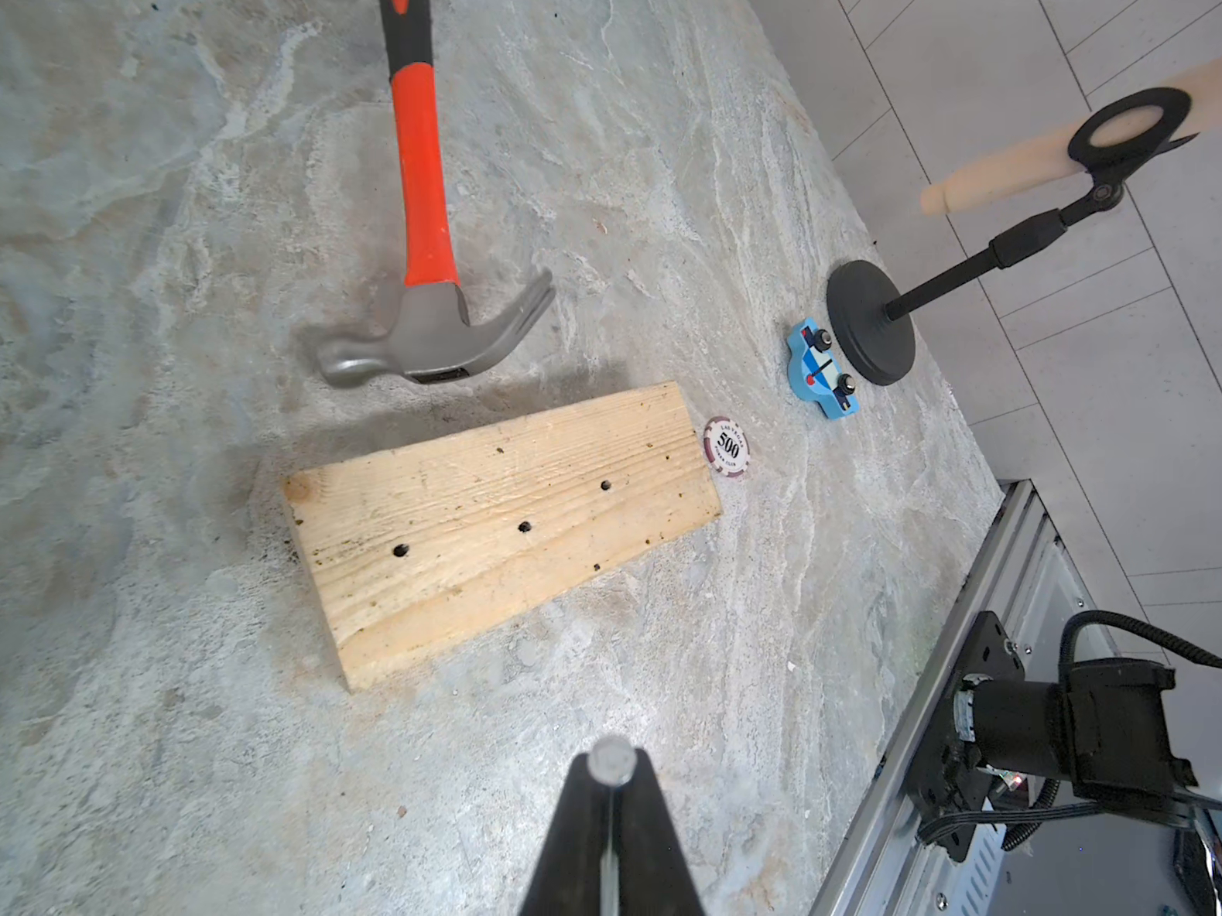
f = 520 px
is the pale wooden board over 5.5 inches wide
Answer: nope
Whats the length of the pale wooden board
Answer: ~7.6 inches
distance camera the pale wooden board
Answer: ~8.3 inches
